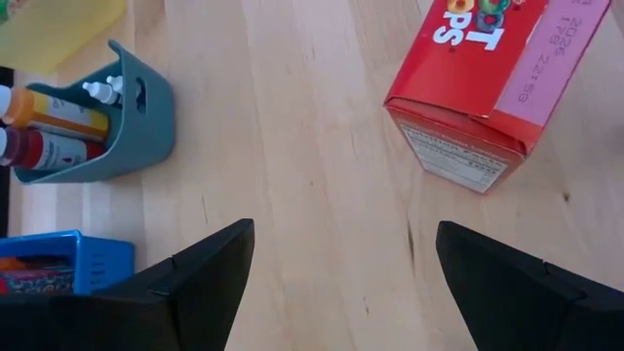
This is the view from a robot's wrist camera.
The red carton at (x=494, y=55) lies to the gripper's right.
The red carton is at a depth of 3.3 inches.
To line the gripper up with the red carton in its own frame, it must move 2.3 inches up.
